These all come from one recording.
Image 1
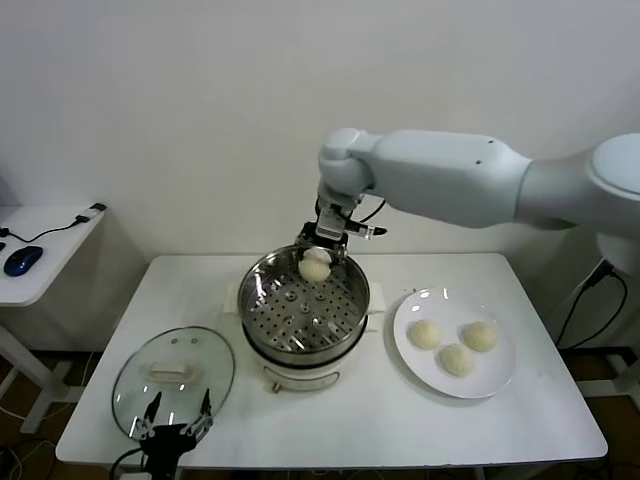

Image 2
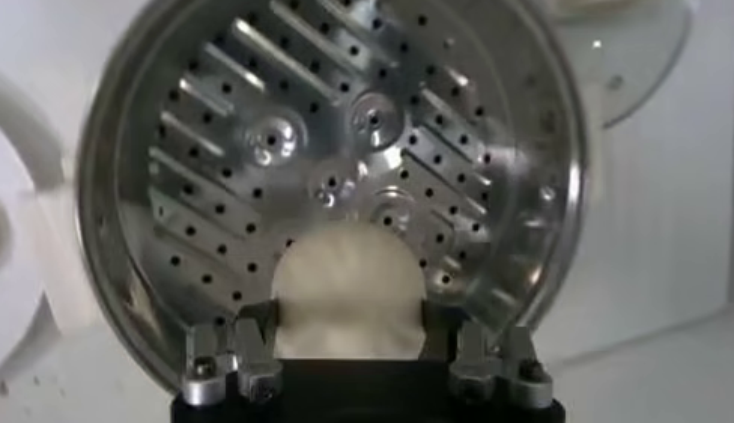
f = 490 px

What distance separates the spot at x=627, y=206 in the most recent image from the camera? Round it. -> roughly 61cm
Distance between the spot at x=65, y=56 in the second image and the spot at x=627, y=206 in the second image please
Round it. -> roughly 61cm
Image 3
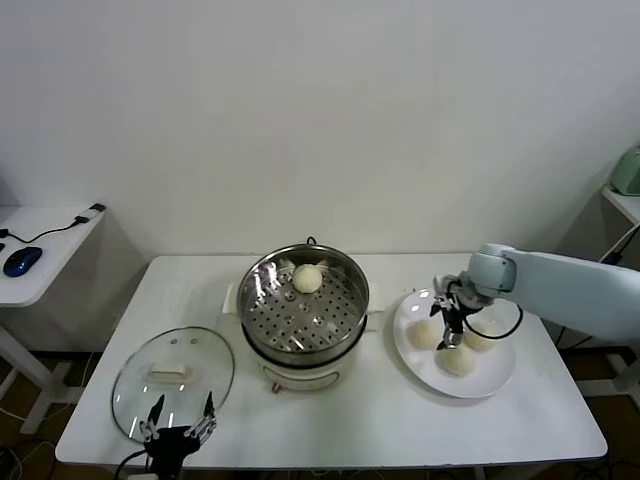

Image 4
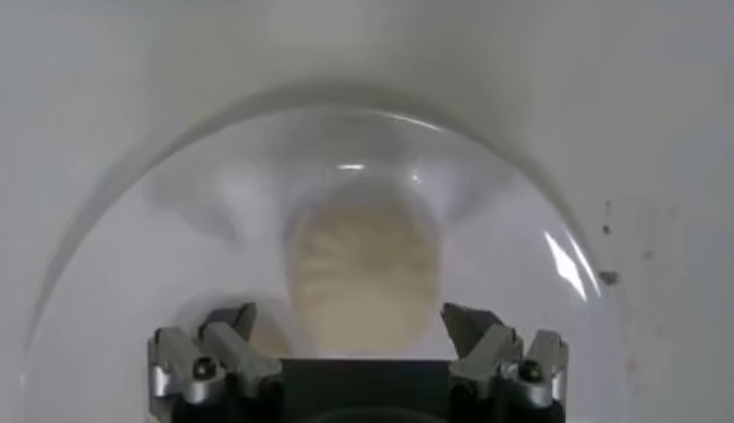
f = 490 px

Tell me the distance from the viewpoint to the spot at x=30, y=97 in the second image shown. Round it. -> roughly 39cm
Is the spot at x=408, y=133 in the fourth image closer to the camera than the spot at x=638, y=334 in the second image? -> yes
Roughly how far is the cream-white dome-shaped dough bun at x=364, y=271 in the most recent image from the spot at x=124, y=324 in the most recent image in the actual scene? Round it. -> roughly 13cm
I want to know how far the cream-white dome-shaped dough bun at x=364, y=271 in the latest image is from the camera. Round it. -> roughly 27cm
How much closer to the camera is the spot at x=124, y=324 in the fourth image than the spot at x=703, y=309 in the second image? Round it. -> 44cm
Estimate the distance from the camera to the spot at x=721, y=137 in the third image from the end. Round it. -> roughly 62cm
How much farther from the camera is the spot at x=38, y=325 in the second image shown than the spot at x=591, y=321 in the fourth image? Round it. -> 14cm
